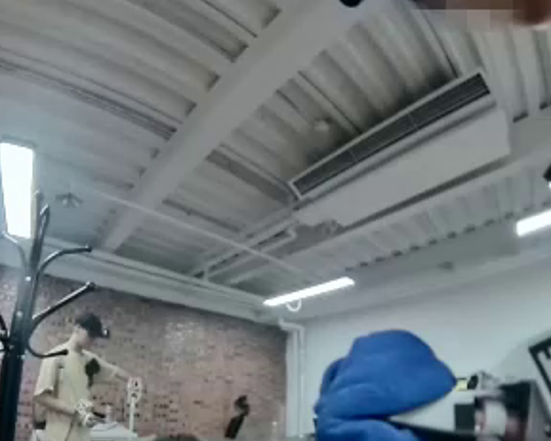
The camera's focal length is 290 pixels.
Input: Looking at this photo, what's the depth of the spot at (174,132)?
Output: 1.91 m
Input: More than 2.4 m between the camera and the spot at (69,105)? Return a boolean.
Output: false
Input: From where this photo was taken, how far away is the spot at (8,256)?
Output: 2.05 m
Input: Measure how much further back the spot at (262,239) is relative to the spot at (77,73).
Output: 1.39 m
